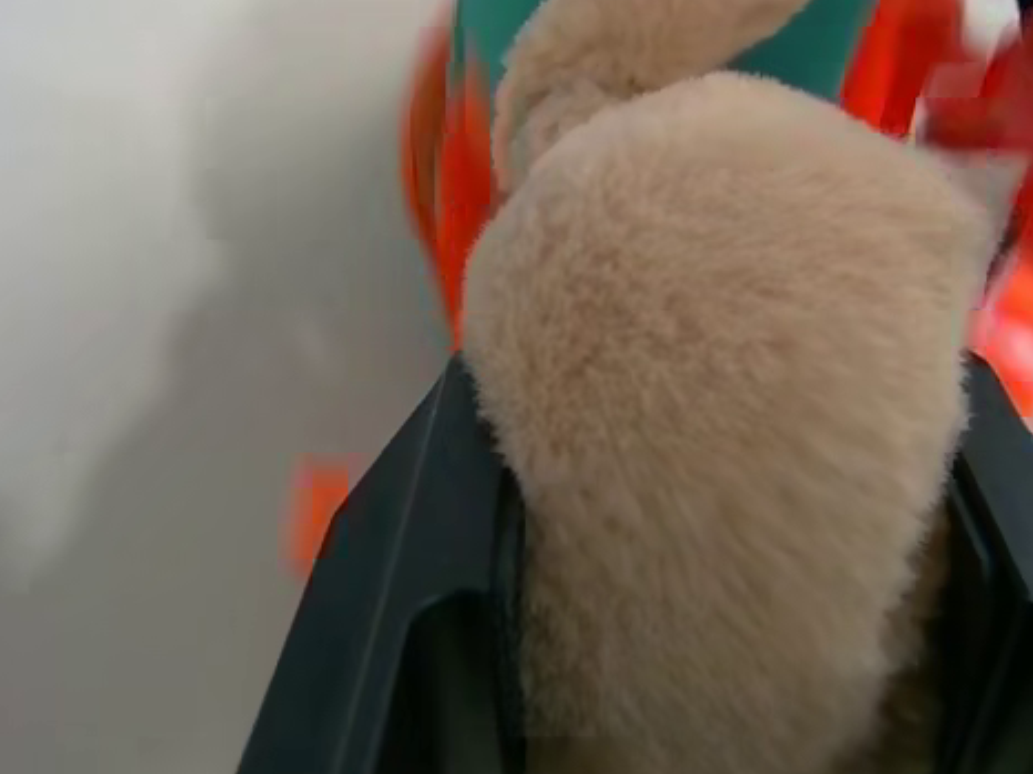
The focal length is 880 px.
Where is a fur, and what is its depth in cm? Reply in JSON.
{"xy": [721, 409], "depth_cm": 6.1}
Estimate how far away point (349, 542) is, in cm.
6.3
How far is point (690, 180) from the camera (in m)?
0.067
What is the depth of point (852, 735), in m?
0.062
